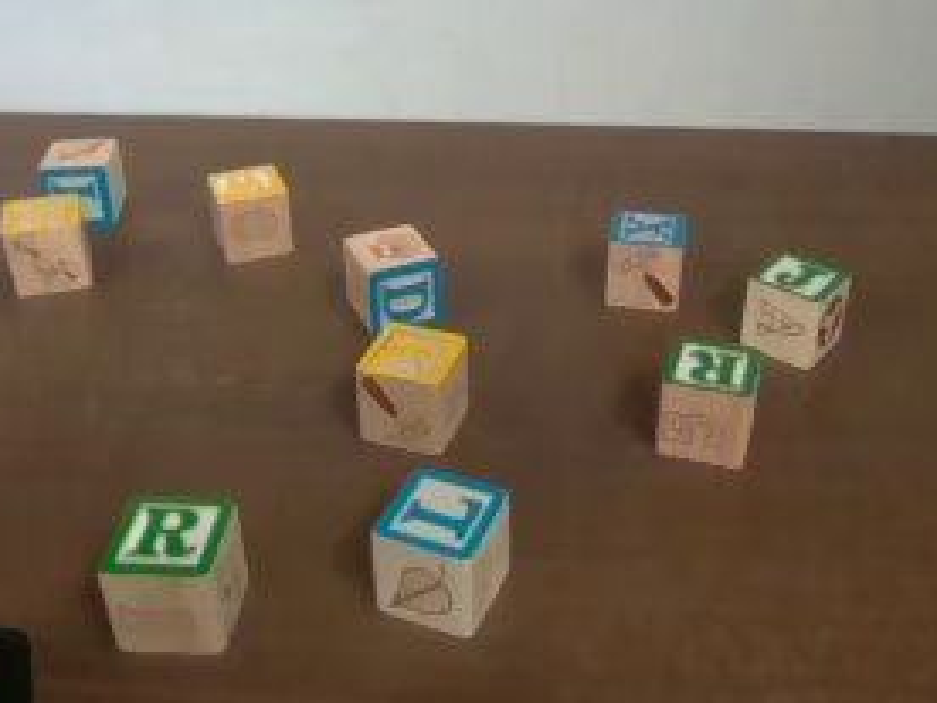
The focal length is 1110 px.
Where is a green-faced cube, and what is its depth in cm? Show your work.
Position in the image: (178, 565)
Edge pixels: (173, 497), (173, 650)
Span in pixels = 650 - 497 = 153 px
Physical span ≈ 4.2 cm
Depth = focal length · physical span / span in pixels = 1110 · 4.2 / 153 = 30.5 cm
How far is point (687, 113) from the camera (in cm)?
64.2
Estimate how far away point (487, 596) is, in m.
0.322
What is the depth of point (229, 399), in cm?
41.5
